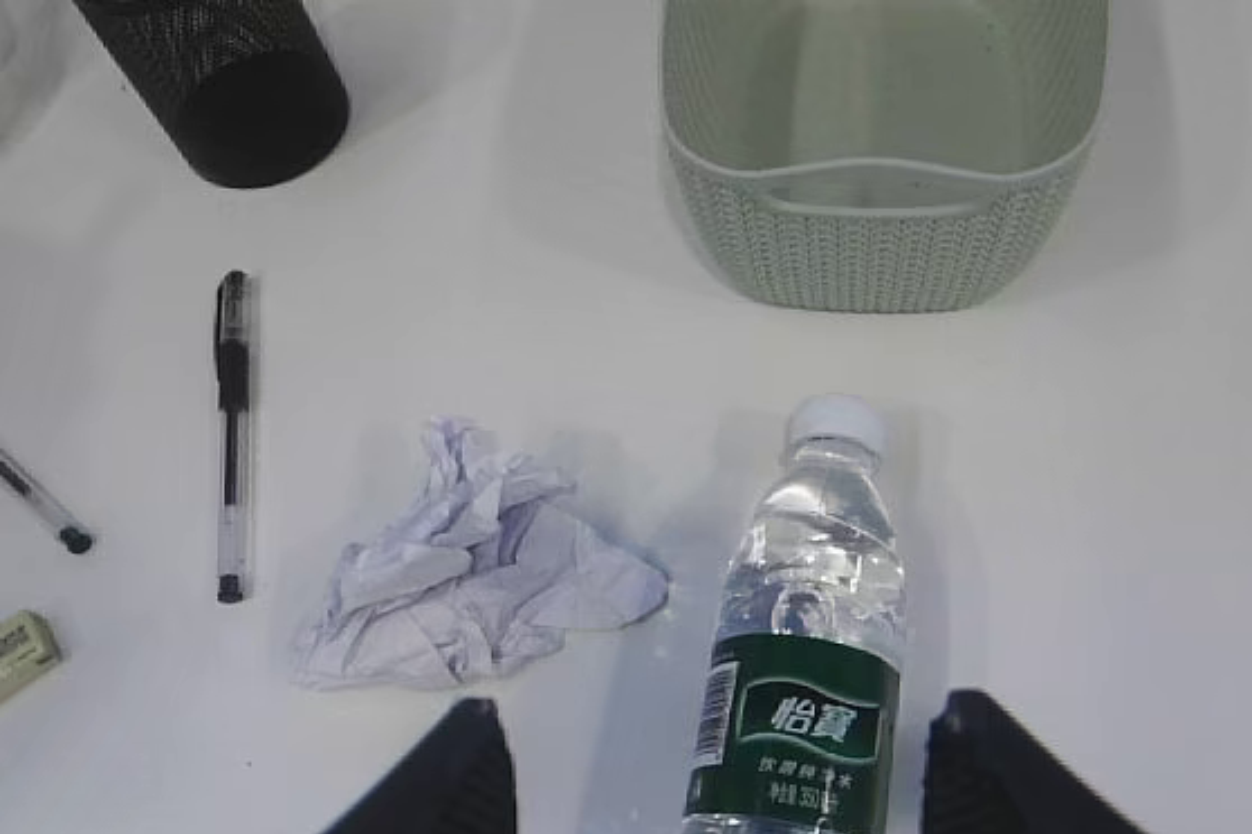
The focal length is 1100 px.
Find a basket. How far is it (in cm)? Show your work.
Position in the image: (878, 227)
Edge pixels: (667, 156), (1087, 156)
Size in the image = 1087 - 667 = 420 px
True size ≈ 13.6 cm
Distance from the camera = focal length × true size / size in the image = 1100 × 13.6 / 420 = 35.6 cm
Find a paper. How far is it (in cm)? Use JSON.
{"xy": [461, 597], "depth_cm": 37.2}
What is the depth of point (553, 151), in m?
0.496
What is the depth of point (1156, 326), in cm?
42.8
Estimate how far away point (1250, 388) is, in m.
0.412
